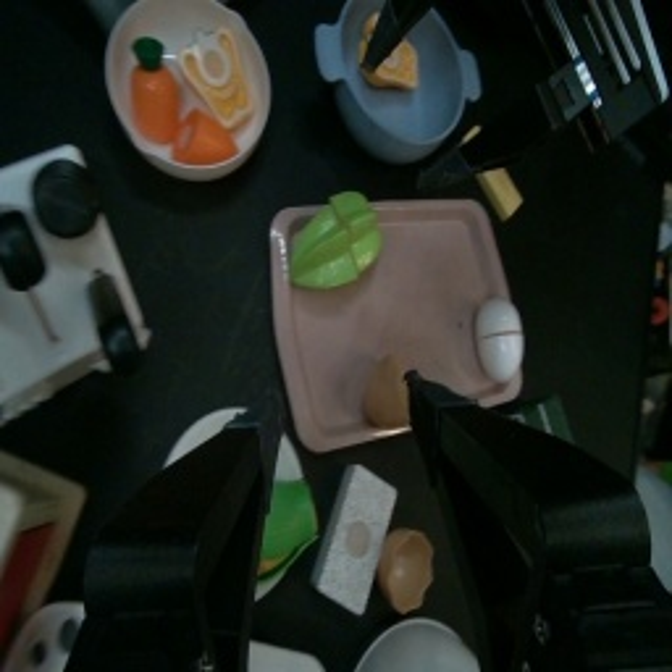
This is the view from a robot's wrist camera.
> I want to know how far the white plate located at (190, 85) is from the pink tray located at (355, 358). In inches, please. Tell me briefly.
It comes to 8.2 inches.
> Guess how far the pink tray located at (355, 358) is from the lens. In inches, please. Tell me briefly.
12.9 inches, roughly.
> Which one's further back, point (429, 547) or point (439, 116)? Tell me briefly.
Point (439, 116) is the more distant one.
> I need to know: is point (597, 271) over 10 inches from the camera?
Yes
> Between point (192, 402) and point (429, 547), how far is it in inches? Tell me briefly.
Estimated: 7.3 inches.
